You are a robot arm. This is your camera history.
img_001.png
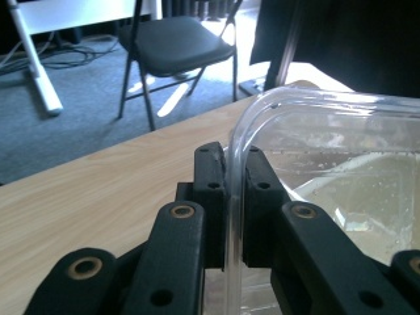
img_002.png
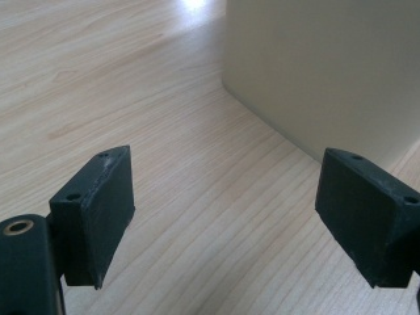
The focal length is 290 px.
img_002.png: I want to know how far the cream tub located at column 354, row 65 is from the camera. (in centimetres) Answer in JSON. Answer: {"result_cm": 13.9}
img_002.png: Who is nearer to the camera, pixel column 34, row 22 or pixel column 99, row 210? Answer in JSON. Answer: {"result": "pixel column 99, row 210"}
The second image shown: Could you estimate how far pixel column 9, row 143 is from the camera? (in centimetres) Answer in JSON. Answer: {"result_cm": 18.1}
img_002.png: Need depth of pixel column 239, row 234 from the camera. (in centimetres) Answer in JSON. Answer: {"result_cm": 15.4}
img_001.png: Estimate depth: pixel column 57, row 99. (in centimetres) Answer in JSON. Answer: {"result_cm": 141.8}
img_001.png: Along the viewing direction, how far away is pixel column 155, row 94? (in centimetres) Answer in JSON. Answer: {"result_cm": 153.4}
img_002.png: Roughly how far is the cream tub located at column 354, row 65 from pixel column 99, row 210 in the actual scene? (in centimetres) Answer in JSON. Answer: {"result_cm": 13.2}
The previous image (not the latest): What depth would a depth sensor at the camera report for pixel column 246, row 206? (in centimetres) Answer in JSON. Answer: {"result_cm": 8.3}
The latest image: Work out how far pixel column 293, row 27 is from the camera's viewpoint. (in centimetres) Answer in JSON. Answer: {"result_cm": 15.3}
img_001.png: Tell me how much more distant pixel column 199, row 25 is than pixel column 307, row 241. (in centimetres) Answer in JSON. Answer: {"result_cm": 110.0}
